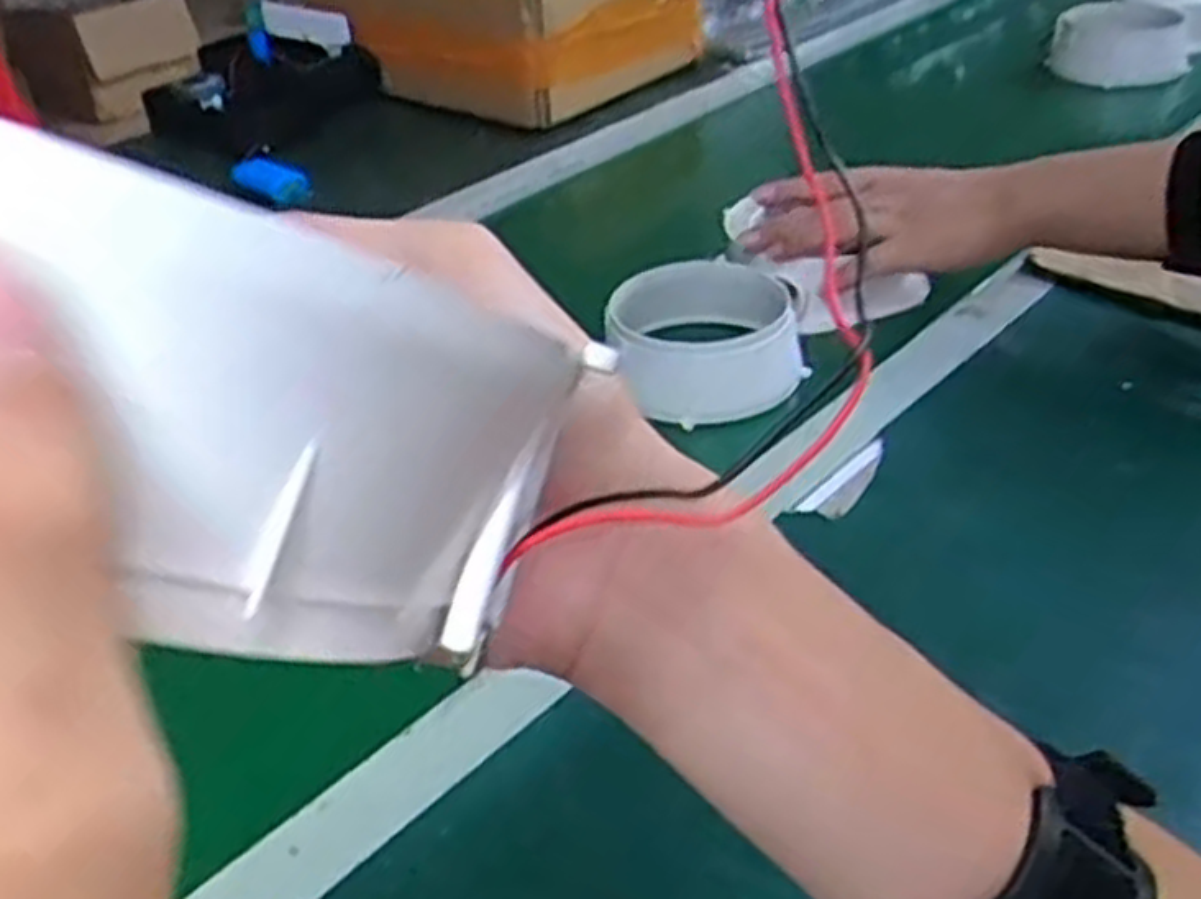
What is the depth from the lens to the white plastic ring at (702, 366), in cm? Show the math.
Edge pixels: (605, 339), (800, 339)
True span parallel to the image plane: about 12.4 cm
Span in pixels = 800 - 605 = 195 px
Focal length: about 1160 px
Distance = focal length * true span / span in pixels = 1160 * 12.4 / 195 = 73.8 cm
